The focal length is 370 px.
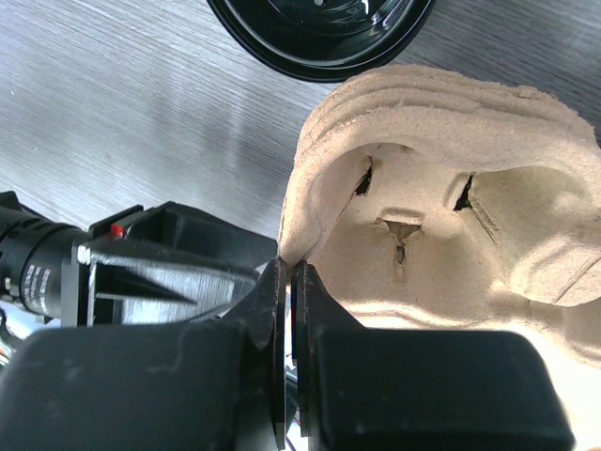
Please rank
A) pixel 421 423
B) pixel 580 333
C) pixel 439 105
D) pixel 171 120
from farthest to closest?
pixel 171 120 → pixel 580 333 → pixel 439 105 → pixel 421 423

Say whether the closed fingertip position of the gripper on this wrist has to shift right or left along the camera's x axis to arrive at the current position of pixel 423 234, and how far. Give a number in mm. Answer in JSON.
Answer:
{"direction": "right", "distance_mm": 63}

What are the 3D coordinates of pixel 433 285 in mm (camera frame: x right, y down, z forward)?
(60, 27, 167)

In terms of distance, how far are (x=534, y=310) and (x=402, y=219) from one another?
68 mm

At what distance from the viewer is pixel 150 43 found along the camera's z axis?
9.22 inches

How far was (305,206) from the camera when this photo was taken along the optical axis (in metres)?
0.128

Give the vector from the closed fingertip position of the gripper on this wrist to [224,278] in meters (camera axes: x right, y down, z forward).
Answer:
(-0.036, 0.009, 0.037)

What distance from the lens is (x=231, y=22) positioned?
5.59 inches

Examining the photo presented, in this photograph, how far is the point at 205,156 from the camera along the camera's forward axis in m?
0.277

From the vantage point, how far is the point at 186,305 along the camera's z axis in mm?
194

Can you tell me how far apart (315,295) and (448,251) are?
0.097 meters

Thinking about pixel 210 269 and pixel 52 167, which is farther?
pixel 52 167

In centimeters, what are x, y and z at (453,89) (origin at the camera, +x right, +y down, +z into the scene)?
(4.7, -4.2, 11.3)

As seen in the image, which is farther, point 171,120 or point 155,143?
point 155,143

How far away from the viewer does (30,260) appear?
21.3cm

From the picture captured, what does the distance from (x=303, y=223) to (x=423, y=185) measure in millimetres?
67

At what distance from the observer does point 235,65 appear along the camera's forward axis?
0.725 ft

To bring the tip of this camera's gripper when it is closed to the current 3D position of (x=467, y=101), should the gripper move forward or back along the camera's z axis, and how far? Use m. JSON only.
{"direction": "back", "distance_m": 0.040}

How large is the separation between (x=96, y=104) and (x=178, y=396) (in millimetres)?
319

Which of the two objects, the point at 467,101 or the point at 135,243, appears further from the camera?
the point at 135,243

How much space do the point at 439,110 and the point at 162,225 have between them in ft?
0.628

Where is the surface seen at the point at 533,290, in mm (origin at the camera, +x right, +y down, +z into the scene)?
(89, 25, 140)

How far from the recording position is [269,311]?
0.295 ft

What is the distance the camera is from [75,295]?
0.193 metres

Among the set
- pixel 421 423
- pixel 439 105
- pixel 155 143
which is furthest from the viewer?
pixel 155 143

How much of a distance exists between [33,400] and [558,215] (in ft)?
0.493

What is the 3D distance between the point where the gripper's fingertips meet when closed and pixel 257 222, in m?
0.156
